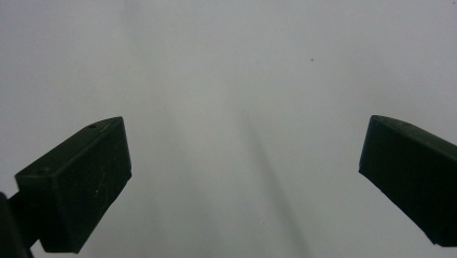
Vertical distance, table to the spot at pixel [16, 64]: 0.0in
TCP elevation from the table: 3.2in
